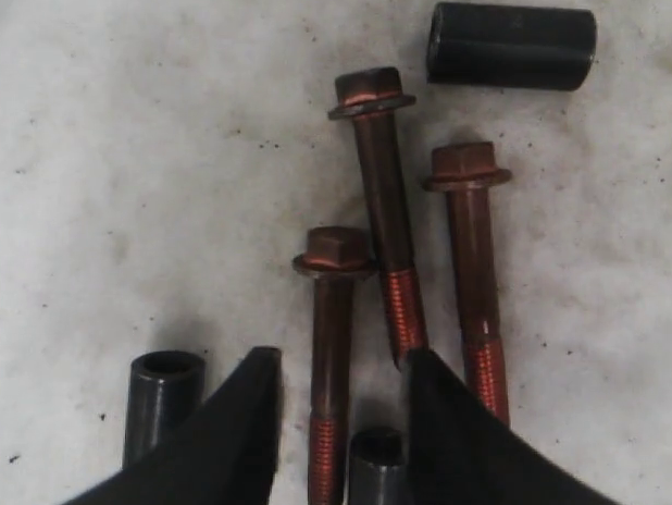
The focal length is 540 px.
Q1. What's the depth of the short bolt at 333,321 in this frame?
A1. approximately 5.2in

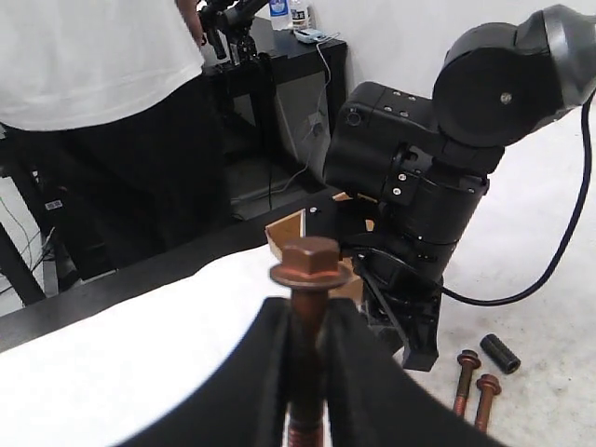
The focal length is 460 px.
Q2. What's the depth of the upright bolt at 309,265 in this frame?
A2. approximately 4.0in

